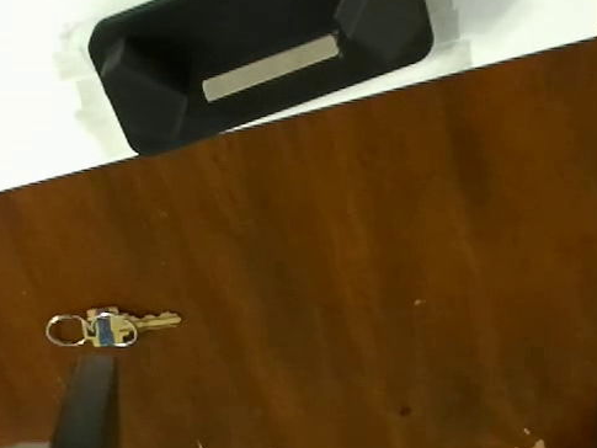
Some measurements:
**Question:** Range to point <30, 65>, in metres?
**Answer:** 0.390 m.

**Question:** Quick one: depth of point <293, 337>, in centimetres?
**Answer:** 47.2 cm.

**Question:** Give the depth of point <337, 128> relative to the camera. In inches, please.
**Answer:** 16.7 in.

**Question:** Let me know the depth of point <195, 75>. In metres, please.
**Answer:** 0.385 m.

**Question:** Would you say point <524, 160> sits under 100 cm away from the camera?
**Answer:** Yep.

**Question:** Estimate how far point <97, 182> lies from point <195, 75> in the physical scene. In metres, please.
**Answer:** 0.076 m.

